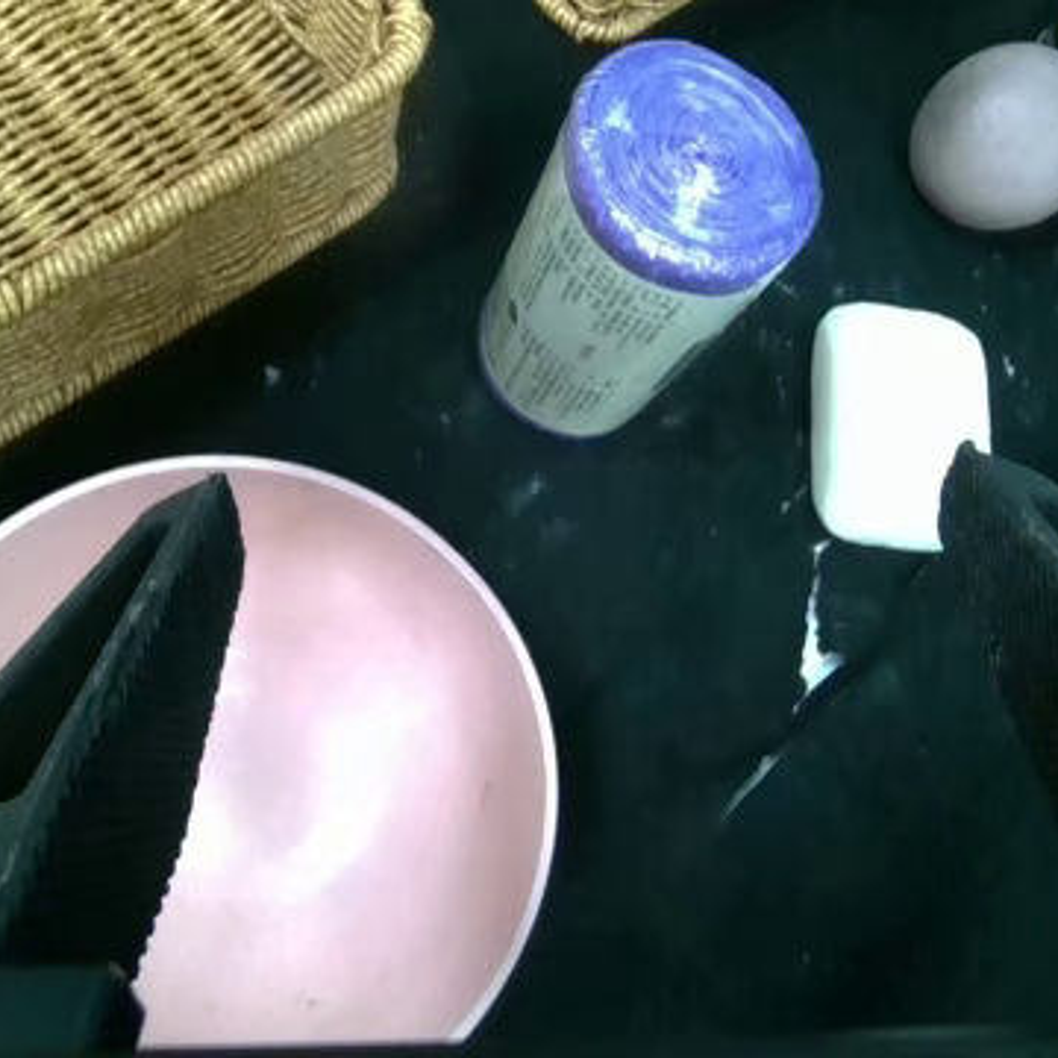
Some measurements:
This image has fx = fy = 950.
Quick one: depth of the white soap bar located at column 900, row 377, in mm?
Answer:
331mm
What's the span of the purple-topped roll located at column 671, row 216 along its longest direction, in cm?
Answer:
11.7cm
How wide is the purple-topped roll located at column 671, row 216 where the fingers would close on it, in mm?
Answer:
60mm
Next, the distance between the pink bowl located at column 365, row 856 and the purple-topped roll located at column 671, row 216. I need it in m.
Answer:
0.188m
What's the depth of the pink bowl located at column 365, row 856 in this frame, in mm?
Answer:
267mm
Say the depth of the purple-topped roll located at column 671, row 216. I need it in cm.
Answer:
21.4cm
